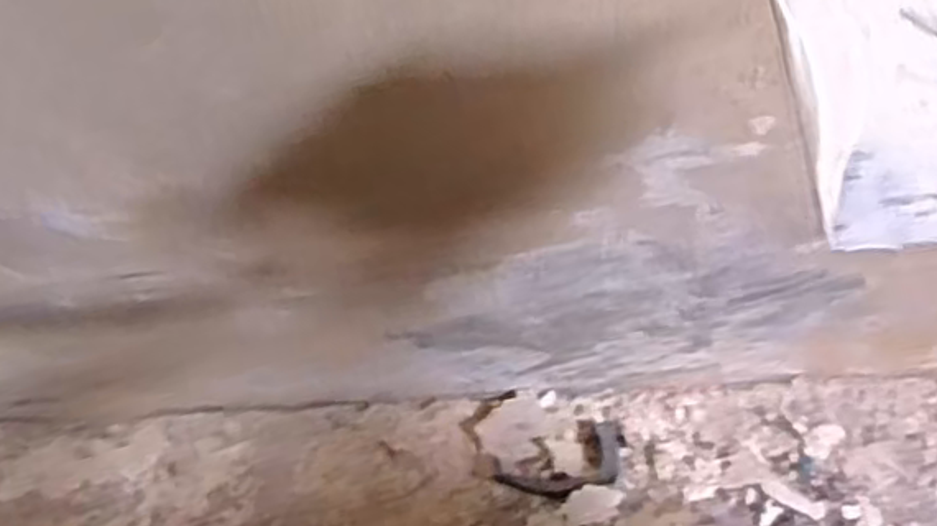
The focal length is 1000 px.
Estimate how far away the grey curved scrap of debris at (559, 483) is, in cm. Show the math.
Endpoints: (498, 484), (616, 423)
True size ≈ 9.1 cm
Size in the image = sqrt((616 - 498)^2 + (484 - 423)^2) = 133 px
Distance = focal length * true size / size in the image = 1000 * 9.1 / 133 = 68.4 cm
